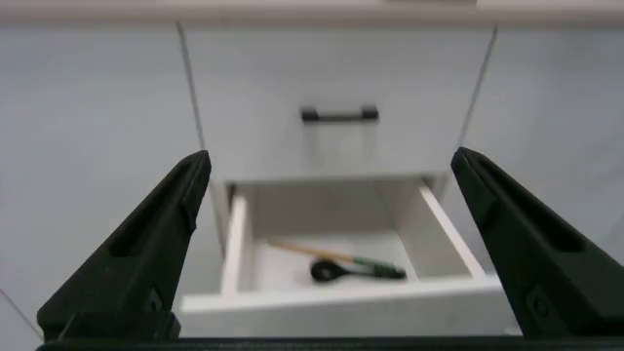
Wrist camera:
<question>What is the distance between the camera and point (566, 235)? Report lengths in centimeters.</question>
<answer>8.6</answer>
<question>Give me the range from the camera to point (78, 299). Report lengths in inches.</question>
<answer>2.7</answer>
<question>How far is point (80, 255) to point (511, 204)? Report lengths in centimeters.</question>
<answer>60.2</answer>
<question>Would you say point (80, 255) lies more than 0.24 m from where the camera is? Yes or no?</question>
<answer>yes</answer>
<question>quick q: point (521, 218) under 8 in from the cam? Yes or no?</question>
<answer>yes</answer>
